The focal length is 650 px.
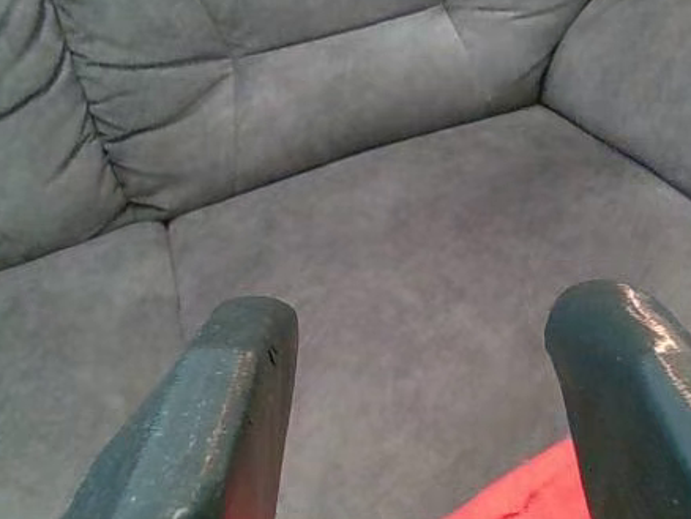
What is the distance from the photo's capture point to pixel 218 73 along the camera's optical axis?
2.153ft

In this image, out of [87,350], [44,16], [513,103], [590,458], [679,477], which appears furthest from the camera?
[513,103]

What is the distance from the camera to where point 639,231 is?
530 mm

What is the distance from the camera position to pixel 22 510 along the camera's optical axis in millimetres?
414

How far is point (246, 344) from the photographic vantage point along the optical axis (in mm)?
79

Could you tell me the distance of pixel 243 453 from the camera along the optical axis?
65 millimetres

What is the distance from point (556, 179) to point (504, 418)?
11.15 inches

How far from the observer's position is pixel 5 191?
2.076 ft

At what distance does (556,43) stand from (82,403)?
60.8cm

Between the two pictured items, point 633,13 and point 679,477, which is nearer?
point 679,477

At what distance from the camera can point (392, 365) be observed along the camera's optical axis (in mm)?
459

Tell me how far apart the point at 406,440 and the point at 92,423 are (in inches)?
8.87

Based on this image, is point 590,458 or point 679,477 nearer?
point 679,477

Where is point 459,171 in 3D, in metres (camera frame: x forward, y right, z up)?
(0.643, 0.116, 0.088)

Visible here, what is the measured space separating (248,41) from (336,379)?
36.9 cm

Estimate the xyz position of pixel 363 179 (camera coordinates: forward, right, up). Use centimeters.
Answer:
(66.4, 2.0, 8.2)

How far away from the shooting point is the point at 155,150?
672 millimetres

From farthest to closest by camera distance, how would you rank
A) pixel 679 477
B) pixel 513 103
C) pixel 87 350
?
pixel 513 103 → pixel 87 350 → pixel 679 477

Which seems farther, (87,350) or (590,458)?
(87,350)

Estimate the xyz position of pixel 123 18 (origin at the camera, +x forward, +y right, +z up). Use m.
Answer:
(0.623, -0.207, 0.226)

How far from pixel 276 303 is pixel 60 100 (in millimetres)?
621

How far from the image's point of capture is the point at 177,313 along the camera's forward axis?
21.93 inches

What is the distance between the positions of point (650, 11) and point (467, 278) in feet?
1.241
